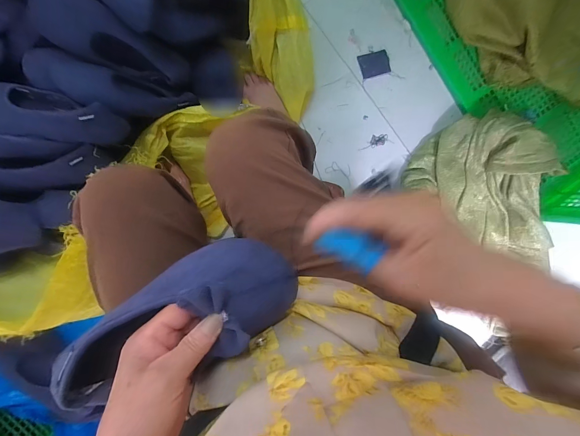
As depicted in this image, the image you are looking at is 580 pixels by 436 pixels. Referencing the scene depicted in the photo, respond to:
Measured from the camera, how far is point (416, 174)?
78.3 cm

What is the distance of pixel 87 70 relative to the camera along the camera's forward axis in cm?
55.0

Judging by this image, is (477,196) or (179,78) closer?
(179,78)

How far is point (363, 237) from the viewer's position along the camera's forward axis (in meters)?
0.189

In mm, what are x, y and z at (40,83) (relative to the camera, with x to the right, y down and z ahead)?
(-428, -231, 505)

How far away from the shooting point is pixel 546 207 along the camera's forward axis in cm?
79.5

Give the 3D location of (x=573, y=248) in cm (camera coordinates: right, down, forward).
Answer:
(105.4, 11.4, 109.4)

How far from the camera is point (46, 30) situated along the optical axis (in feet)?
1.718

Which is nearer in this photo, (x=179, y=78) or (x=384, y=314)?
(x=384, y=314)

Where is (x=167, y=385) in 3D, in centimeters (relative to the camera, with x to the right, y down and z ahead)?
(-8.8, 12.1, 21.2)

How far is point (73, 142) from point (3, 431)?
27.03 inches

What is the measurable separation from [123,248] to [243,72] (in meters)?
0.599

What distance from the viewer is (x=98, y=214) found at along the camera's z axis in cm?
31.0

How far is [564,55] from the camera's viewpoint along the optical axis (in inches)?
27.57

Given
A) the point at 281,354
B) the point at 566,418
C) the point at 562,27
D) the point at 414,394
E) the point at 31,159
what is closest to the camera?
the point at 566,418

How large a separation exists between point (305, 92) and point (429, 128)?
35.6cm

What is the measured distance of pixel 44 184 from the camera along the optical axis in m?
0.532

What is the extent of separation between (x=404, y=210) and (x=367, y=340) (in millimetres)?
159

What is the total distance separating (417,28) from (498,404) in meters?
0.922

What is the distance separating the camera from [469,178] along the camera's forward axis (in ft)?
2.541

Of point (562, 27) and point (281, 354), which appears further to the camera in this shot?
point (562, 27)

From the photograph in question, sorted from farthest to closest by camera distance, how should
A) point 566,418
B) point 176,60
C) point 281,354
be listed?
point 176,60
point 281,354
point 566,418

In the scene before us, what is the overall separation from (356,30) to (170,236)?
2.448 ft
